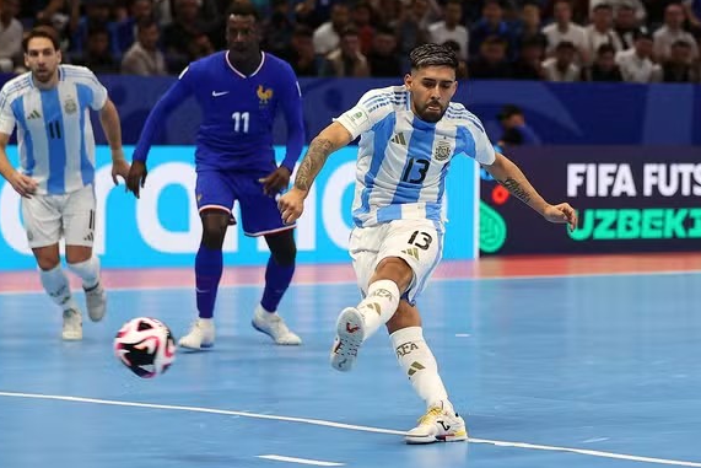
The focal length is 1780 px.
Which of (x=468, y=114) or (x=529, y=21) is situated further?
(x=529, y=21)

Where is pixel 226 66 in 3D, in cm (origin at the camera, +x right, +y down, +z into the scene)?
(-90, -121, 1290)

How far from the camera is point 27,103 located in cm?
1340

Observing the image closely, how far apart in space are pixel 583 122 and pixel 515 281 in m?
5.11

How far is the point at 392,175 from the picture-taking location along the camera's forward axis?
30.8 ft

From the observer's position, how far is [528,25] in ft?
79.5

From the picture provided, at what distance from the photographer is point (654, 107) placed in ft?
77.1

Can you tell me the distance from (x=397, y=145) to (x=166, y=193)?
35.4 ft

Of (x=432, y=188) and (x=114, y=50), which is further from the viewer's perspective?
(x=114, y=50)

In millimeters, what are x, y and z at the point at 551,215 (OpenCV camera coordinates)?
(1073, -98, 9496)

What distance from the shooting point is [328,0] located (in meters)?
23.8

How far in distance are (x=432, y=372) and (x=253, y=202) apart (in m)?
4.31

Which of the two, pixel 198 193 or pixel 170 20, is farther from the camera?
pixel 170 20

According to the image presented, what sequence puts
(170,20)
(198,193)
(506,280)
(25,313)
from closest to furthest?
(198,193) → (25,313) → (506,280) → (170,20)

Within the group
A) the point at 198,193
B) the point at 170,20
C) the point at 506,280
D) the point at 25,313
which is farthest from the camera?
the point at 170,20

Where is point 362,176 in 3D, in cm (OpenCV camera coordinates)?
(7, -31, 950)

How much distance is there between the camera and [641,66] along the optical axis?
24505mm

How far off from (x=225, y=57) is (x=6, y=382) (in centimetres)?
323

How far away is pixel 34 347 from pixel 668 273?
9.11m

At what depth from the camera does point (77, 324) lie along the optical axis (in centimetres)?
1333

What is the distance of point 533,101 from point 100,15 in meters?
5.64

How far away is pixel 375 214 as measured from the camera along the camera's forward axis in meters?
9.38

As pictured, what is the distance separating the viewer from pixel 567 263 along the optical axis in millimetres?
21195
